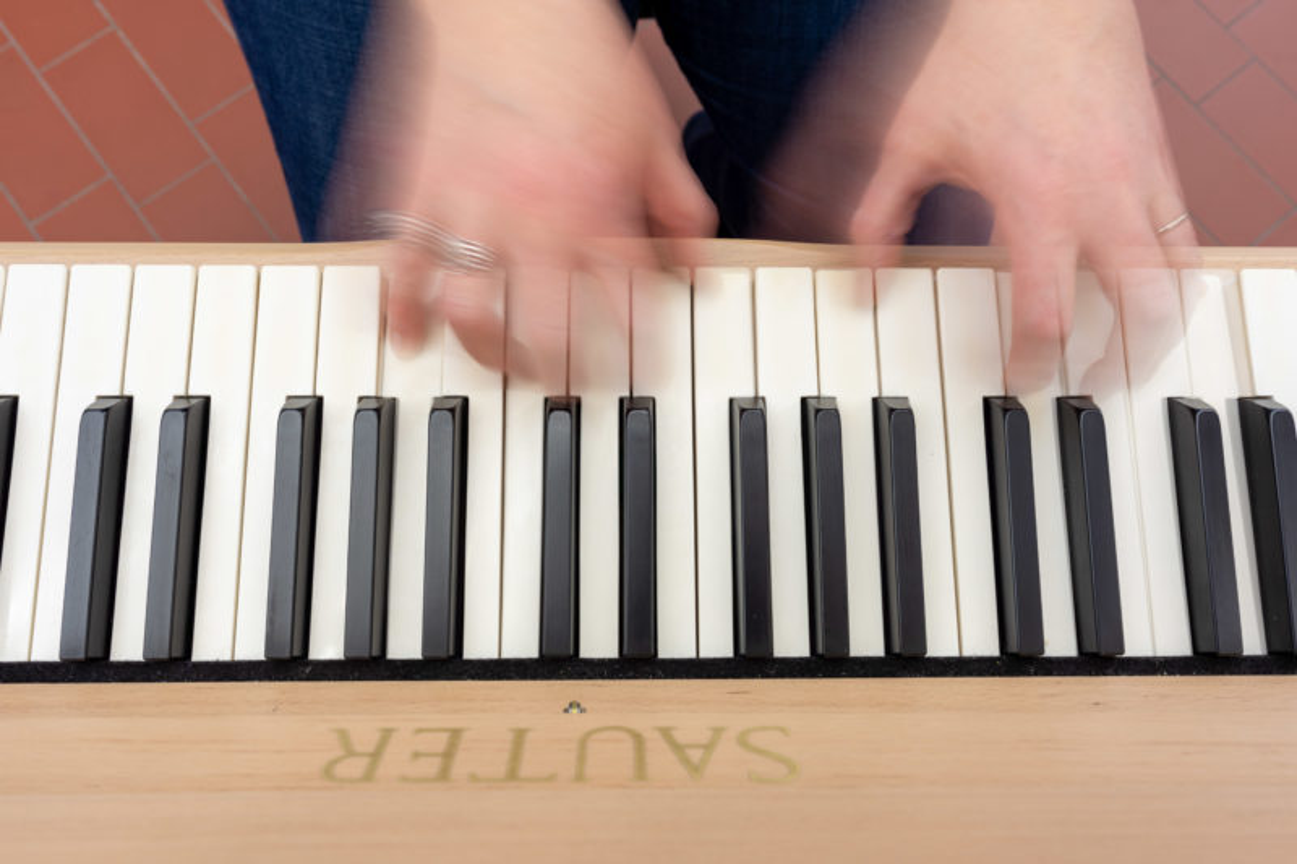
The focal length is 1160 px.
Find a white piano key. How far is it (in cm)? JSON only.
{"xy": [73, 397], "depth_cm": 44.1}
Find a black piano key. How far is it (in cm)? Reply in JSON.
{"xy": [94, 529], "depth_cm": 42.4}
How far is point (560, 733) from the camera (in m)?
0.372
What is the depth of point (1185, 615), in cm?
43.0
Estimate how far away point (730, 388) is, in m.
0.442
